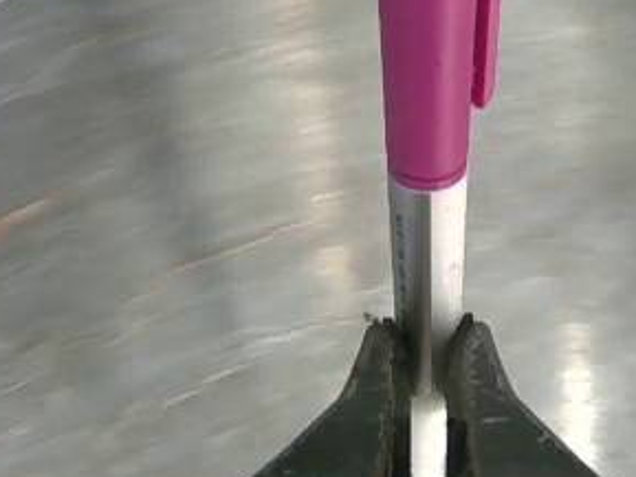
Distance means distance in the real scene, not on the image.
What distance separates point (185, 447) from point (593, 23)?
170 millimetres

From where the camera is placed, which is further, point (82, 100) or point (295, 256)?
point (295, 256)

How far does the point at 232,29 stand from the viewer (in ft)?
0.696

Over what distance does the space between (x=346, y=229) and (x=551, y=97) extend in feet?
0.238

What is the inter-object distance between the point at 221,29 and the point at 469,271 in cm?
10.6

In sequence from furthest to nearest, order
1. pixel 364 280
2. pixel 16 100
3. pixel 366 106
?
pixel 364 280, pixel 366 106, pixel 16 100

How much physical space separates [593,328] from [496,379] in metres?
0.193

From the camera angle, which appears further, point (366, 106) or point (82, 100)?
point (366, 106)

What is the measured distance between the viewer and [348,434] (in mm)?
97

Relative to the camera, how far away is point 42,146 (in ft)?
0.685

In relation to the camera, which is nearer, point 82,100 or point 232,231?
point 82,100

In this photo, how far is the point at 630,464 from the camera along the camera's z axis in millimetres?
327

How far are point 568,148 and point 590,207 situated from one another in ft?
0.080

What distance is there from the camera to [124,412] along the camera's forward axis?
243mm

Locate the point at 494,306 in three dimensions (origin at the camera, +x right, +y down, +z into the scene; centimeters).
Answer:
(5.6, 2.2, 27.2)

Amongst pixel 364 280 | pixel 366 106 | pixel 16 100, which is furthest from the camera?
pixel 364 280

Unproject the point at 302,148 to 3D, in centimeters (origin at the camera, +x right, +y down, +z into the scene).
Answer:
(-0.3, -2.4, 23.0)

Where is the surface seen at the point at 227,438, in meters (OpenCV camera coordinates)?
(-0.025, 0.058, 0.258)

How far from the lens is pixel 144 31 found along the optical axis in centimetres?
20.6

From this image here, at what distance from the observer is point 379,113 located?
23.4 cm

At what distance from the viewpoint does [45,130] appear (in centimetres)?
20.8

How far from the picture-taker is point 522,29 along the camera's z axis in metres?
0.237
